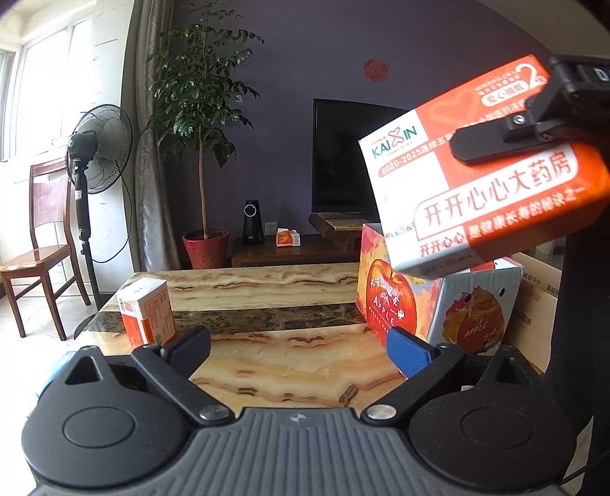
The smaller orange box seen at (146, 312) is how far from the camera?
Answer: 48 cm
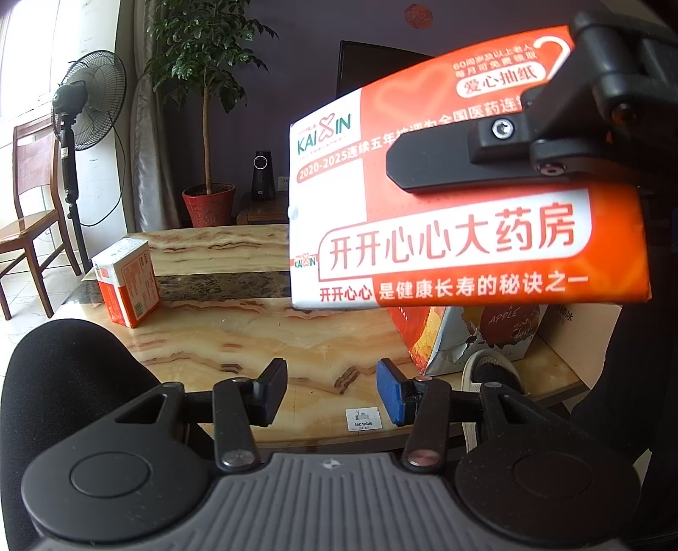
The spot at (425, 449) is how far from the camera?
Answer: 6 cm
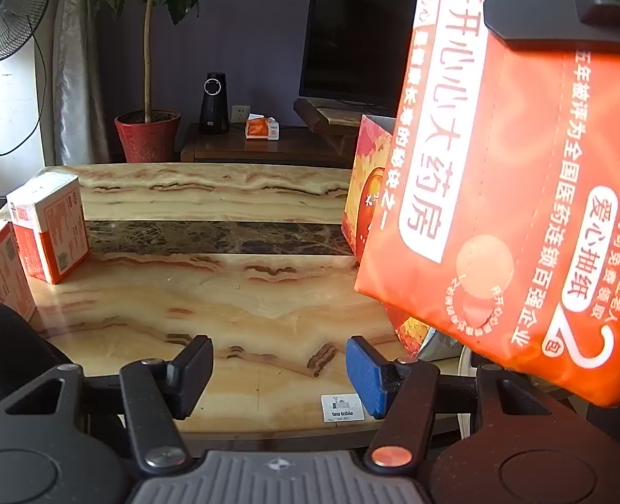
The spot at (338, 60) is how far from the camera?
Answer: 140 cm
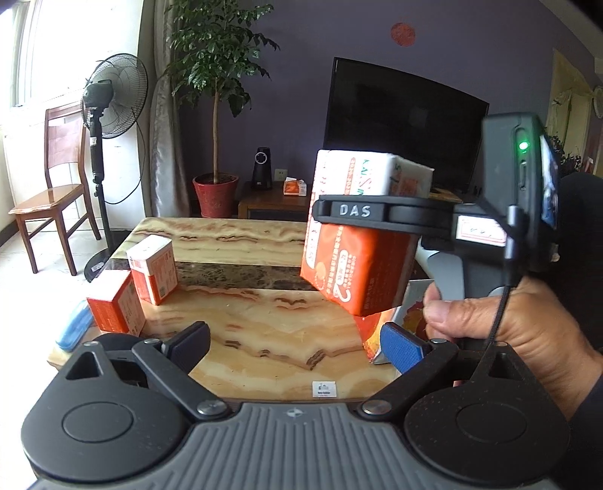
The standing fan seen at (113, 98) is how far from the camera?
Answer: 98 cm
